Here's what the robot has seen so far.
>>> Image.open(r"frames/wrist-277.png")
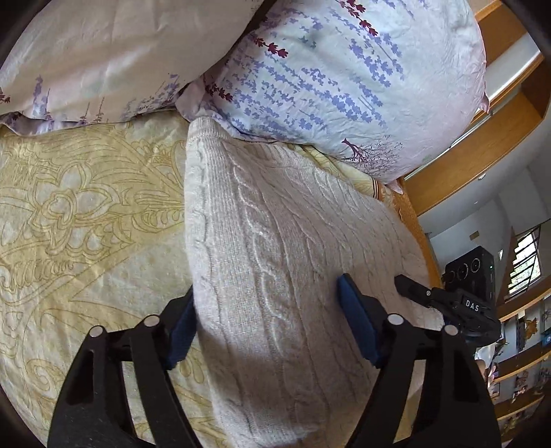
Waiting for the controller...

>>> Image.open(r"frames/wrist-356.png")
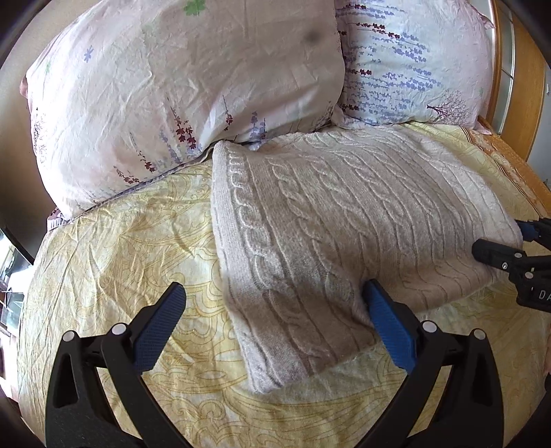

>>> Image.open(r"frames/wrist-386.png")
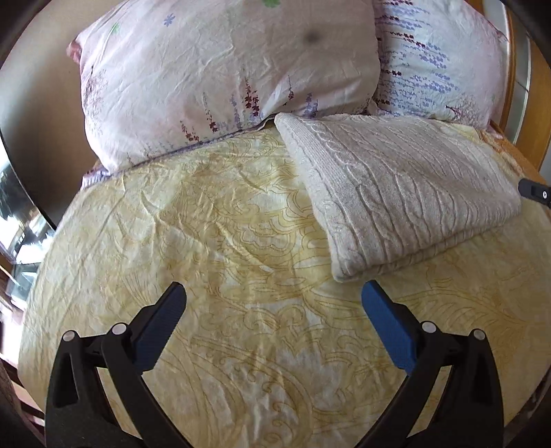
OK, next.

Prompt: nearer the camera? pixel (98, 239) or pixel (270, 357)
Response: pixel (270, 357)

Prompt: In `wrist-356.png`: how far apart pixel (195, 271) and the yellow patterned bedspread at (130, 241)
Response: 10.1 cm

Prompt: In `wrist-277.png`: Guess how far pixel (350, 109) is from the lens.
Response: 18.8 cm

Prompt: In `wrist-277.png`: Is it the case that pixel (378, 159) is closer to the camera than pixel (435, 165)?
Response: yes

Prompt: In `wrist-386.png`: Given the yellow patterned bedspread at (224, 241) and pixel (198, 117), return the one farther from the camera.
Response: pixel (198, 117)

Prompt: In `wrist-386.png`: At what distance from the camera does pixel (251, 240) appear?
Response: 17.5 cm

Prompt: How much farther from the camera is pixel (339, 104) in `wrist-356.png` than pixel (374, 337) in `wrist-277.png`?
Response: 24.7 cm

